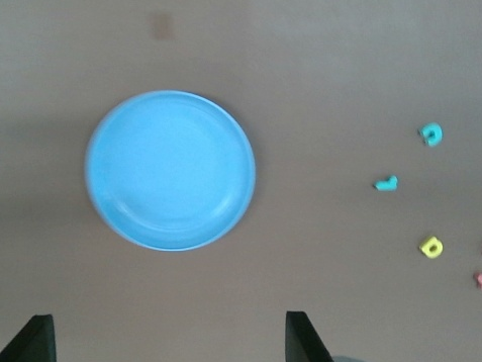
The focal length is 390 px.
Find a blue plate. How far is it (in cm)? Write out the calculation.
Position in the image: (170, 170)
Opposite edges: (85, 170), (255, 170)
Span in the image = 255 - 85 = 170 px
Real span ≈ 20.4 cm
Distance = focal length · real span / span in the image = 390 · 20.4 / 170 = 46.8 cm
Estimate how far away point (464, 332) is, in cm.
56.6
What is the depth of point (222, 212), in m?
0.498
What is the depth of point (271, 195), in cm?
50.4
